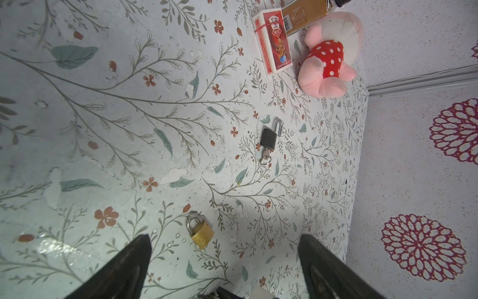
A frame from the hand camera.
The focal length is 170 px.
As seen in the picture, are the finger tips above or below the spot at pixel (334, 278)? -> In the picture, the finger tips are above the spot at pixel (334, 278).
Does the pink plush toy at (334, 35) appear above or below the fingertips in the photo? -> In the photo, the pink plush toy at (334, 35) is above the fingertips.
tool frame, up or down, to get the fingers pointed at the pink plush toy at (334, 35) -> Shift up.
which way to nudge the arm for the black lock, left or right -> Right, as far as I can tell.
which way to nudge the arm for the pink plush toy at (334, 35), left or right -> Right, as far as I can tell.
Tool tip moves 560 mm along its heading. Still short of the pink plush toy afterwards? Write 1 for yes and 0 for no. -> 0
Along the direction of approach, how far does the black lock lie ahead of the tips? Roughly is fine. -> Close to 202 mm.
